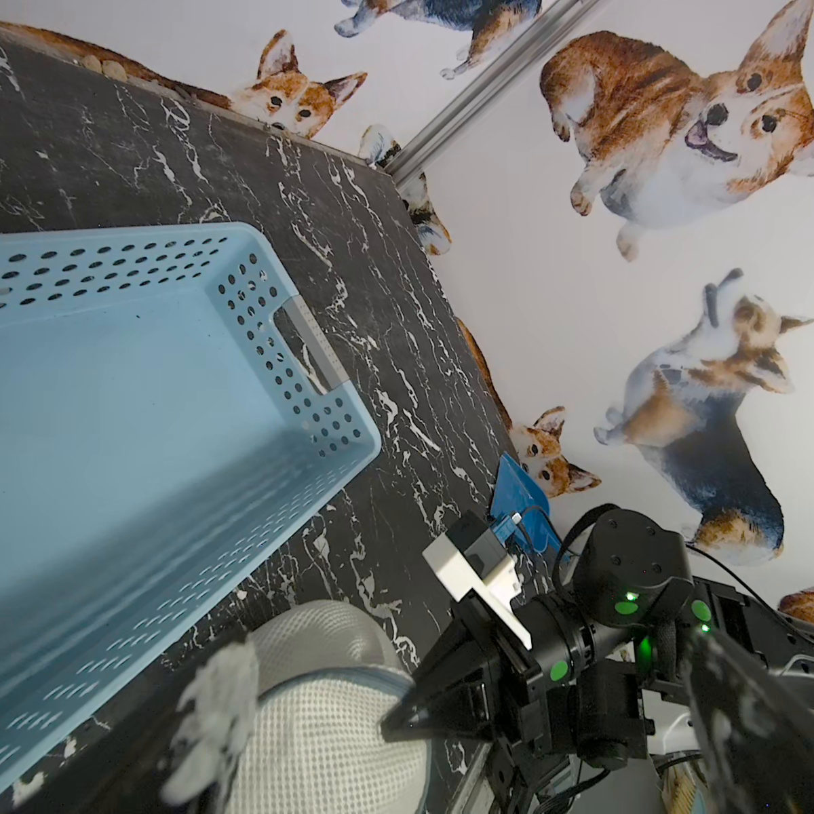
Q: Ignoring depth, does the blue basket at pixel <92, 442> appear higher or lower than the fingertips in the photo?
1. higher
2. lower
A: 1.
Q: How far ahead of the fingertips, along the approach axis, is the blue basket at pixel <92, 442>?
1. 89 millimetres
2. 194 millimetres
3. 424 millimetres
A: 2.
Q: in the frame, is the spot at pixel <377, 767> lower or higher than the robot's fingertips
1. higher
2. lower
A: 2.
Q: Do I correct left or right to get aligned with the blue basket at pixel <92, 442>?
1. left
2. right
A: 1.
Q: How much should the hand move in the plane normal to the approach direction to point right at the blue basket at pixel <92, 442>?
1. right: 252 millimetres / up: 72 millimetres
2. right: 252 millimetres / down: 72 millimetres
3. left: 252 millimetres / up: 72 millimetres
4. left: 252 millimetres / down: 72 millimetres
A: 4.
